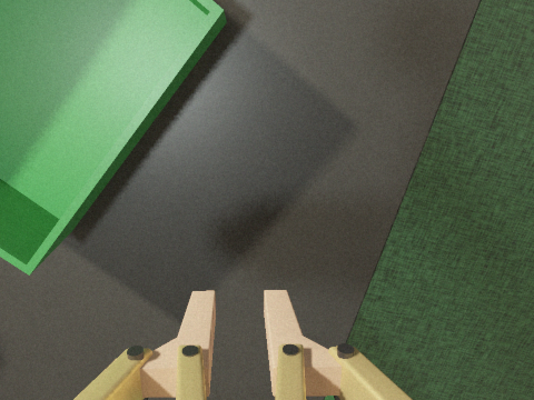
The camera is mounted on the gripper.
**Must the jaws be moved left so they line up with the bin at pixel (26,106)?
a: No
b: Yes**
b

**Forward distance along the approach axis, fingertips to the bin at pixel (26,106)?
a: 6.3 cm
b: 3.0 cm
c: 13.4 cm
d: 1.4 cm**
c

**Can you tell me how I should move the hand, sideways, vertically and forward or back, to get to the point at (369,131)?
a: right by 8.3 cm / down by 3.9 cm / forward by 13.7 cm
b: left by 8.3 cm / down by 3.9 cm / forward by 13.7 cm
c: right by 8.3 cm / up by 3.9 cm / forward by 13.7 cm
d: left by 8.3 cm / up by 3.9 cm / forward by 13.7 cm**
c

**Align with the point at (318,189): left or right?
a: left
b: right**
b

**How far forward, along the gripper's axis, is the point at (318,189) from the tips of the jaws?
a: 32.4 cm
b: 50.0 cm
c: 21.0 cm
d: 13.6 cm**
d

